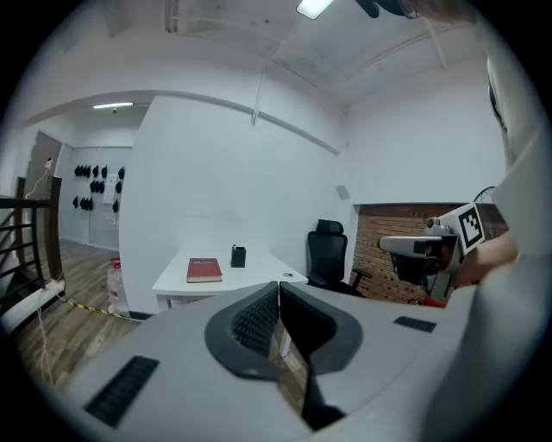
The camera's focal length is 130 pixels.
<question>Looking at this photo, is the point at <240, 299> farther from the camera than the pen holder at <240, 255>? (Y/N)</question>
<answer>N</answer>
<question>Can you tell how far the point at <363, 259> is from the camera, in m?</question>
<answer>1.55 metres</answer>
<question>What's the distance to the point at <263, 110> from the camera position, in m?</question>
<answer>1.08 metres</answer>
